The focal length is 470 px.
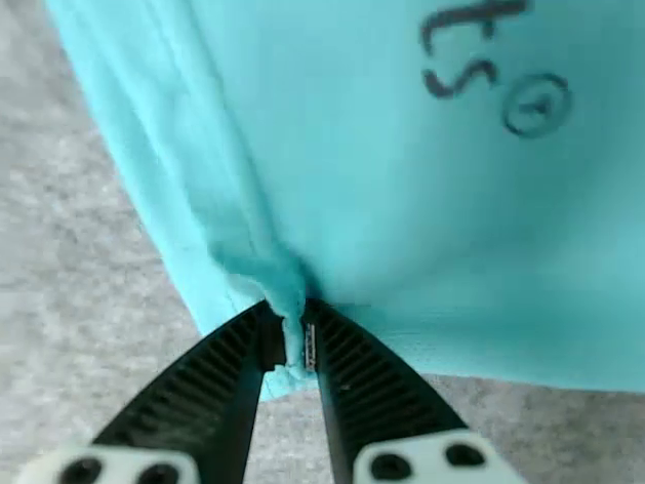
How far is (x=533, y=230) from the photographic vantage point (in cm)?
12.6

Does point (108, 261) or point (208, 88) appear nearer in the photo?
point (208, 88)

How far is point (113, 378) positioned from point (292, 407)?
0.060 meters

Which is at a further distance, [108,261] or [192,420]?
[108,261]

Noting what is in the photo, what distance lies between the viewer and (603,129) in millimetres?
109

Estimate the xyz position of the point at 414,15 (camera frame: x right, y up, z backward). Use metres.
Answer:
(0.018, 0.045, -0.093)

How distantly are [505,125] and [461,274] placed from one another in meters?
0.044

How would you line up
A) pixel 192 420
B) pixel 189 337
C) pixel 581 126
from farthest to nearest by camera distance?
pixel 189 337
pixel 581 126
pixel 192 420

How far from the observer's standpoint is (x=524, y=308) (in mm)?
140

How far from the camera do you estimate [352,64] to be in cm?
9.8

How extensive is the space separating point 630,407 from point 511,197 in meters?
0.120

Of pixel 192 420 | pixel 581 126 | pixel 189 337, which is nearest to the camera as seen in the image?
pixel 192 420

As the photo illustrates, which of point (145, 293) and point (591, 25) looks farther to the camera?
point (145, 293)

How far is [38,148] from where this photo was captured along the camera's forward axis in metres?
0.105

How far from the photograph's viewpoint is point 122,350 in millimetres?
142

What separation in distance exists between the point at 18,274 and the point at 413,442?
109 millimetres

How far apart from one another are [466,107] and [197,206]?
2.64 inches

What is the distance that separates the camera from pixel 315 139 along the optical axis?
109mm

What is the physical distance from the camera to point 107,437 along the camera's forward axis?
8.0 cm

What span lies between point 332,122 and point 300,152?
0.010m

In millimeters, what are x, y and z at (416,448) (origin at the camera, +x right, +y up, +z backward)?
(15, -33, -76)

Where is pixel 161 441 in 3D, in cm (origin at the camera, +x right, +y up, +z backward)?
(-2.7, -3.4, -8.0)

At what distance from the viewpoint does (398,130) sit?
109mm
